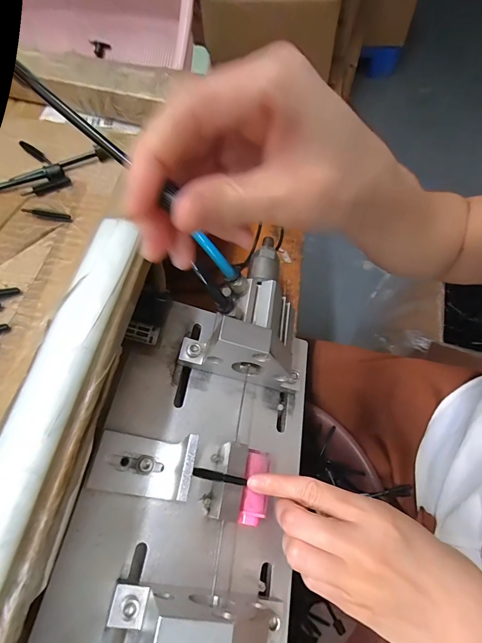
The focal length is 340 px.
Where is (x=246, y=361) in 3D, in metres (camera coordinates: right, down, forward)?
(0.004, 0.030, 0.258)

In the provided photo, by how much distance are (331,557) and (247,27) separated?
129.5 cm

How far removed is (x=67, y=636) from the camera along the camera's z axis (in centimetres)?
19.7

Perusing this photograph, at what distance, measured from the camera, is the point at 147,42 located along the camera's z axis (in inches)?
18.78

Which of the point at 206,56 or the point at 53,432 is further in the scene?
the point at 206,56

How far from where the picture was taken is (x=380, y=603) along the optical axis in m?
0.189

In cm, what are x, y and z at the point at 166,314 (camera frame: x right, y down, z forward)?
(-6.6, -0.7, 30.4)

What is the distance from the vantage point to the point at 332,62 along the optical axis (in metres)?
1.243

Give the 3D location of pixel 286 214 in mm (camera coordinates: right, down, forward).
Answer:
(18, -43, 136)

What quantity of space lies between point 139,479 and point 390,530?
162 millimetres

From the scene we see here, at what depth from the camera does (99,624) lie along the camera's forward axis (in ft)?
0.668

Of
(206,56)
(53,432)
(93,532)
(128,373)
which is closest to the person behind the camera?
(53,432)

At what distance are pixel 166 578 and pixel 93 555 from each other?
0.049 metres

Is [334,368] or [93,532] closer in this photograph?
[93,532]

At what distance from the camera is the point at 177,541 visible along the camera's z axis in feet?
0.766

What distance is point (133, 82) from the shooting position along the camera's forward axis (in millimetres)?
270

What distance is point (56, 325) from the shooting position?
0.604ft

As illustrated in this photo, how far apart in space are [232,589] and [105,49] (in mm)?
639

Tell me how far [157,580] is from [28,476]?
0.126 metres

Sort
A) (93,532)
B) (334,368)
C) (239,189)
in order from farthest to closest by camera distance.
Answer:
(334,368), (93,532), (239,189)

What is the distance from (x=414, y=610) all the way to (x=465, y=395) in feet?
0.920

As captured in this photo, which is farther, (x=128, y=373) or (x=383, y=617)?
(x=128, y=373)

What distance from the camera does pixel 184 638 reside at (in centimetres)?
15.9
